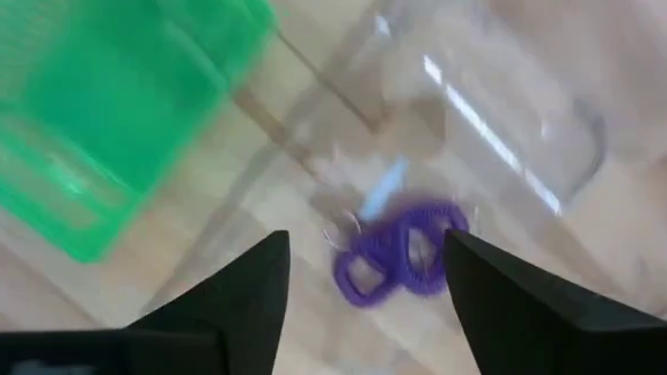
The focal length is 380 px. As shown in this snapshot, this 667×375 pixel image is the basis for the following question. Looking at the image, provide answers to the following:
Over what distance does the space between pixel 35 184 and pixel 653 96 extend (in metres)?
0.334

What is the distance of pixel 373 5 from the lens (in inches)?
7.86

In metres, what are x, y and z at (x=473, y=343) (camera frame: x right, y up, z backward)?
(0.034, -0.038, -0.091)

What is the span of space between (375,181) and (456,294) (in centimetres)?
13.2

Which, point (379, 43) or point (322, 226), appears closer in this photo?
point (379, 43)

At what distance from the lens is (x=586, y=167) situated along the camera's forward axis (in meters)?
0.218

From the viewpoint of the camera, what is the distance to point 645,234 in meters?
0.227

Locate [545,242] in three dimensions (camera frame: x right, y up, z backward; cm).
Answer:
(13.3, -3.4, -23.2)

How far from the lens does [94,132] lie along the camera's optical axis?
0.223 metres

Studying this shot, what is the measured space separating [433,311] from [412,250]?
0.048 m

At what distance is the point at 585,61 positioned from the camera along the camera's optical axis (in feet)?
0.664

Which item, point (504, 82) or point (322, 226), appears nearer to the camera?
point (504, 82)

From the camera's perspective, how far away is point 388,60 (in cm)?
20.7

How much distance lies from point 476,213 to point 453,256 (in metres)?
0.140

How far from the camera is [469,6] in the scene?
0.198 meters

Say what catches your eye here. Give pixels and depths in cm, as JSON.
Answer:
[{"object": "purple keychains", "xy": [398, 255], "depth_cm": 23.5}]

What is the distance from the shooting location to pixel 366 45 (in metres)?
0.206

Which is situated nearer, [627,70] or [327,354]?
[627,70]
